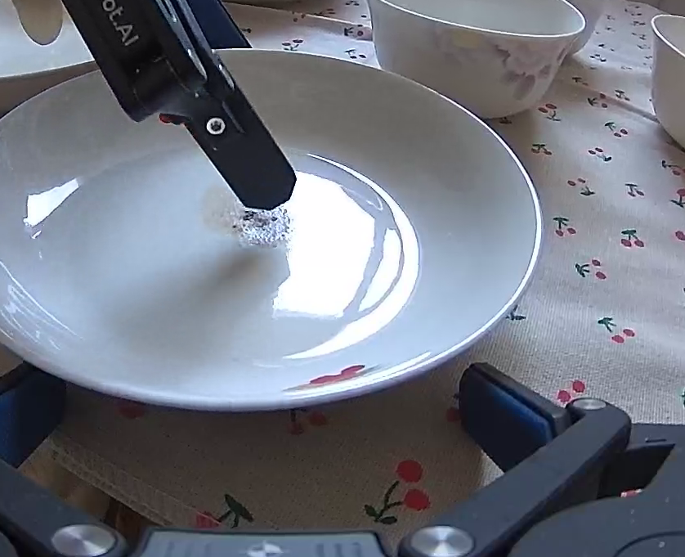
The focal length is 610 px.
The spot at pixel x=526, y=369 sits 17 cm from the camera.
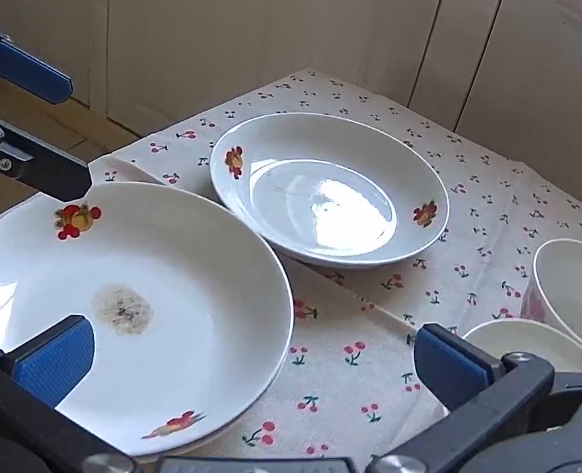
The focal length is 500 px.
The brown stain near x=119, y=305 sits 26 cm from the camera.
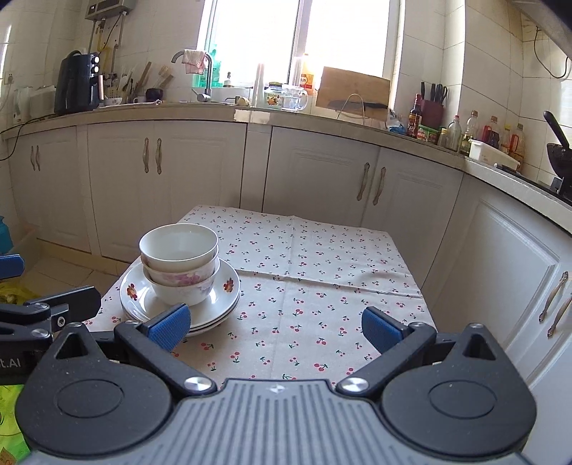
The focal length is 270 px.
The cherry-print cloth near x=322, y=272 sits 51 cm from the camera.
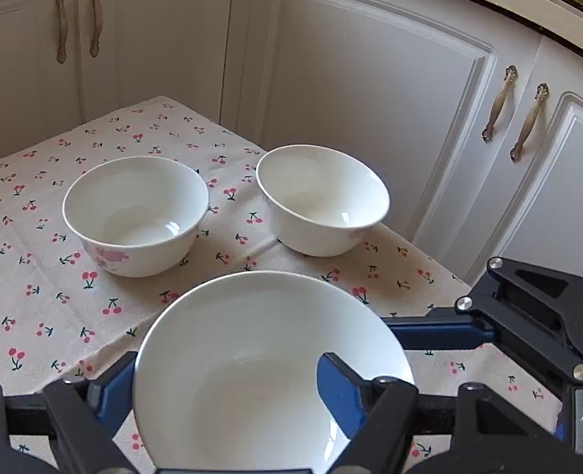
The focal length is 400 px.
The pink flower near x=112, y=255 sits 24 cm from the camera.
